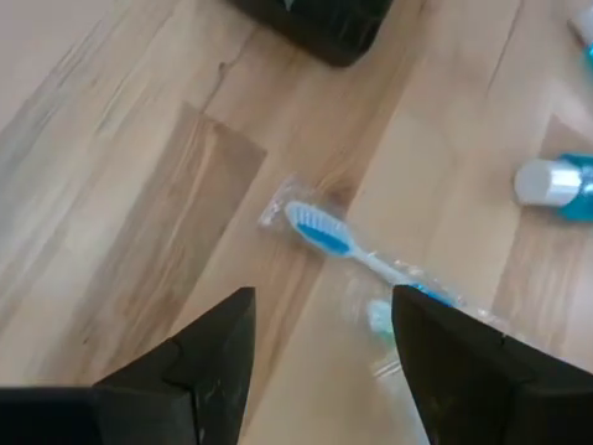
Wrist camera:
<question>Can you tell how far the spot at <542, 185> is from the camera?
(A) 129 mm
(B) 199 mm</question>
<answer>(B) 199 mm</answer>
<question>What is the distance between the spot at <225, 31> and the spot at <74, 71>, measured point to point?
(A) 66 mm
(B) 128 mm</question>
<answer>(A) 66 mm</answer>
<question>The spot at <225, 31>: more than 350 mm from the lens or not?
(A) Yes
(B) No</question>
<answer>(B) No</answer>
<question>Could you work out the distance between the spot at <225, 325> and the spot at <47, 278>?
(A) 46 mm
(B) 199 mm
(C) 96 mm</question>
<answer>(C) 96 mm</answer>
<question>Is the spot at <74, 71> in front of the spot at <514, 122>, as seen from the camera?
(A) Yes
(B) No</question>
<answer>(A) Yes</answer>
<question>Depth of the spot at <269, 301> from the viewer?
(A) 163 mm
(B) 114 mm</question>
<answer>(A) 163 mm</answer>
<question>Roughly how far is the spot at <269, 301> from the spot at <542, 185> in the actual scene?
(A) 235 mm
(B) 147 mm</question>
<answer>(B) 147 mm</answer>
